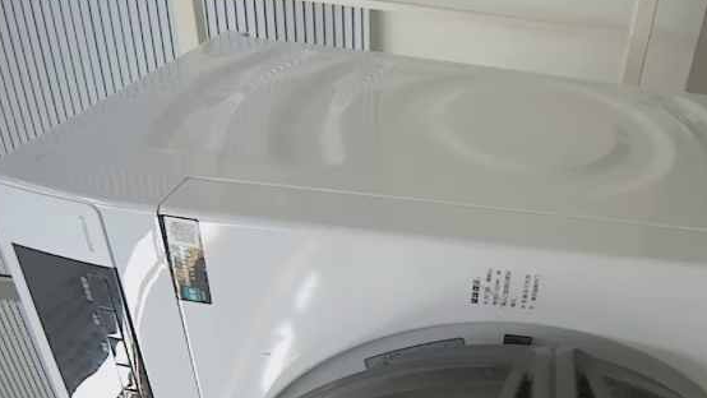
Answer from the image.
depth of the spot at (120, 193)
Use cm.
Approx. 47.4 cm
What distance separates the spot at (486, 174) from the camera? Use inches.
Approx. 20.4 in
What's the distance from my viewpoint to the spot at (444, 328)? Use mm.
Approx. 450 mm
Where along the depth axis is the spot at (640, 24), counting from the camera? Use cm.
Approx. 122.0 cm
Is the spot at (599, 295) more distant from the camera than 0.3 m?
Yes
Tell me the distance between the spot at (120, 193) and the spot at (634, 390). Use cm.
Approx. 36.7 cm
